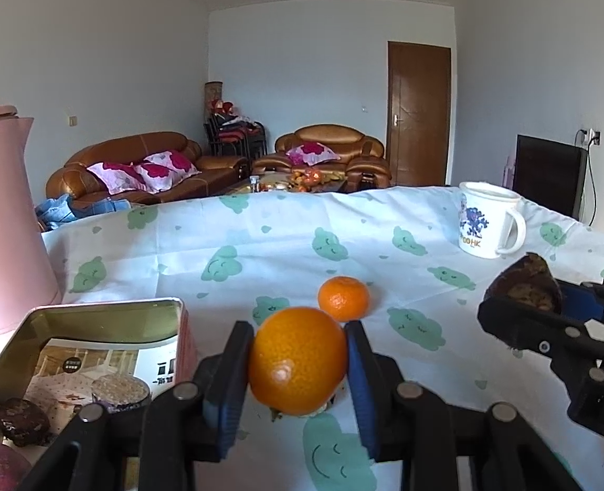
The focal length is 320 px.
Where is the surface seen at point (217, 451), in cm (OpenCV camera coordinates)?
(-2.0, 5.0, 6.5)

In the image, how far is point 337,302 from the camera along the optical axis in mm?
276

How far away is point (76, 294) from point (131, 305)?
15.3 cm

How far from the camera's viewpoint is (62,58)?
1.818 meters

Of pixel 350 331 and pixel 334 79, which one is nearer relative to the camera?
pixel 350 331

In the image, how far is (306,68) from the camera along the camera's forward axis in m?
3.947

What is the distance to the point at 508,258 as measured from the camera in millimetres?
417

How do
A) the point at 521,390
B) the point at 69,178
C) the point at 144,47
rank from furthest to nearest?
the point at 144,47 > the point at 69,178 > the point at 521,390

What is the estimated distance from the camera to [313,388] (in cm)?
9.4

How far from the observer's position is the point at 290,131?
4.302 m

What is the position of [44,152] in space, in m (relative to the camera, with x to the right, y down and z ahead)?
(-2.092, -0.770, 1.905)

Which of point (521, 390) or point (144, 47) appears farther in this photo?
point (144, 47)

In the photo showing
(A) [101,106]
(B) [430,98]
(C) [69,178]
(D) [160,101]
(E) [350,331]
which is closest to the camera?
(E) [350,331]

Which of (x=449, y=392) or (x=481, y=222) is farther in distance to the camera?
(x=481, y=222)

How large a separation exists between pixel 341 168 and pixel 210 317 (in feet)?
10.790

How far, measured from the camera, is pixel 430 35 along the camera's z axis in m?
3.450

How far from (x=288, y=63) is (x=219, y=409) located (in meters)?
4.671

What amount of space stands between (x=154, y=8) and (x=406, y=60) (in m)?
3.328

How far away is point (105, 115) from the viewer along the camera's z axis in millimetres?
2520

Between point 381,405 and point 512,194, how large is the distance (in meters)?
0.471

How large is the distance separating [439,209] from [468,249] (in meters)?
0.098

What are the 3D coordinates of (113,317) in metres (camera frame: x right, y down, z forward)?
(-0.155, 0.059, 0.228)

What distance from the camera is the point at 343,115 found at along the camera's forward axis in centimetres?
409.7
